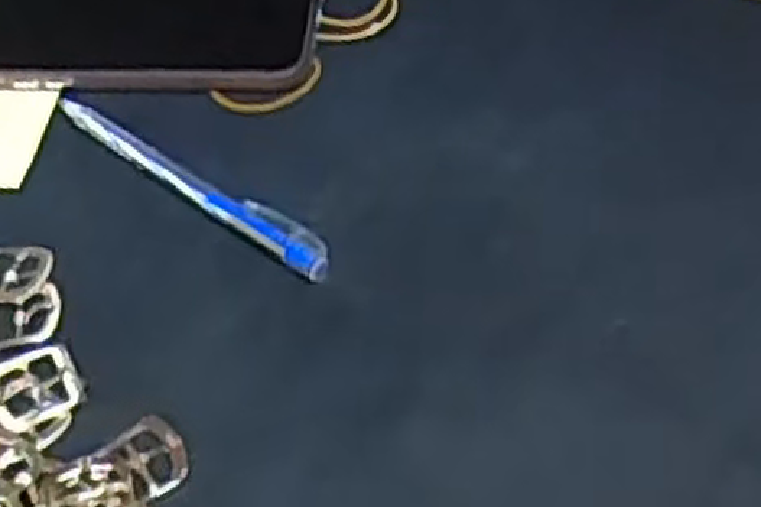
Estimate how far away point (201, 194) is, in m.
0.427
